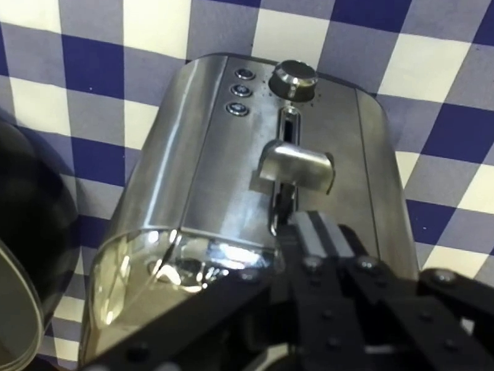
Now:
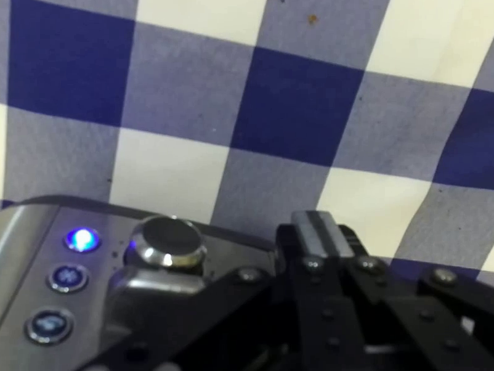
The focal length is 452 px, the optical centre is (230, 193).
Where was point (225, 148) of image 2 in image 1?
[326, 21]
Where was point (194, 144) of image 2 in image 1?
[306, 19]
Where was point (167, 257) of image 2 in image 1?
[295, 79]
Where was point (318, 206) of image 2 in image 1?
[389, 63]
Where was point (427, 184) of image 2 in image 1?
[468, 45]
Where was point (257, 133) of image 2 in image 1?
[348, 9]
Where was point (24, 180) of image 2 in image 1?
[199, 46]
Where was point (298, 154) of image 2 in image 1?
[376, 25]
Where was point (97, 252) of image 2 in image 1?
[253, 80]
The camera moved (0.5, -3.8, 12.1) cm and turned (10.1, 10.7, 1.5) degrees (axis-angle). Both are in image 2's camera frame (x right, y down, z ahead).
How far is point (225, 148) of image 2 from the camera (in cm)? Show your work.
In image 1: (326, 21)
Lens distortion: small
Without the rotation = (326, 21) rotated by (-10.1, -10.7, -1.5) degrees = (234, 109)
Parallax in y = 109 - 148 = -39 px
Pixels from centre = 109 - 193 = -84 px
Depth = (focal length * move down - pixels from centre * move ahead) / parallax = (452 * (-3.8) - (-84) * 12.1) / (-39) = (-1717.6 - (-1016.4)) / (-39) = -701.2 / (-39) = 18.0 cm
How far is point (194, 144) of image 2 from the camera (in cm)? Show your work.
In image 1: (306, 19)
Lens distortion: small
Without the rotation = (306, 19) rotated by (-10.1, -10.7, -1.5) degrees = (216, 107)
Parallax in y = 107 - 144 = -37 px
Pixels from centre = 107 - 193 = -86 px
Depth = (focal length * move down - pixels from centre * move ahead) / parallax = (452 * (-3.8) - (-86) * 12.1) / (-37) = (-1717.6 - (-1040.6)) / (-37) = -677 / (-37) = 18.3 cm
